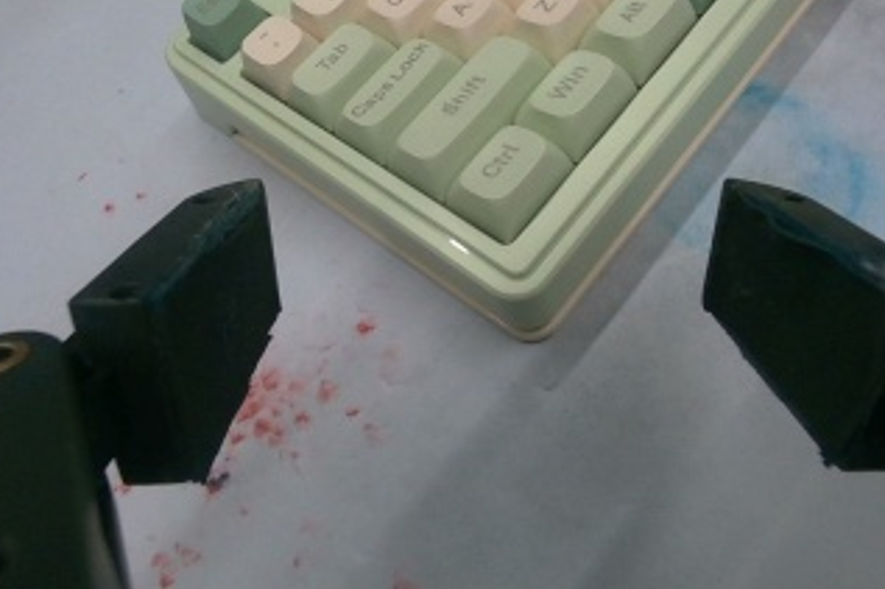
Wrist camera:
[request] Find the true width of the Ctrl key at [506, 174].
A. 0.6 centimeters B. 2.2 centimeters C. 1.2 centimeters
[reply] B. 2.2 centimeters
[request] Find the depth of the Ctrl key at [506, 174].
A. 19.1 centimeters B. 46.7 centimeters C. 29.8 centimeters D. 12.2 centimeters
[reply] D. 12.2 centimeters
